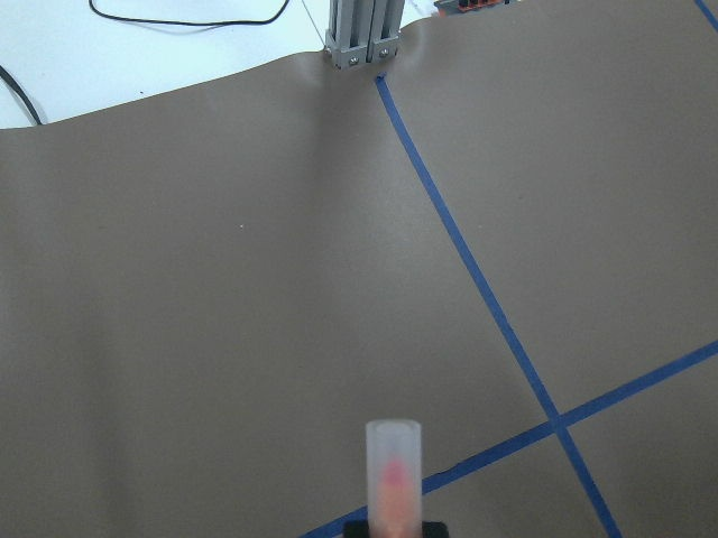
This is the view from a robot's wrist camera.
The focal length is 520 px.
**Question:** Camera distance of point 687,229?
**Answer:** 482 mm

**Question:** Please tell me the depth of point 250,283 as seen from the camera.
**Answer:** 427 mm

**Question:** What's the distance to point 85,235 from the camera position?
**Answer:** 429 mm

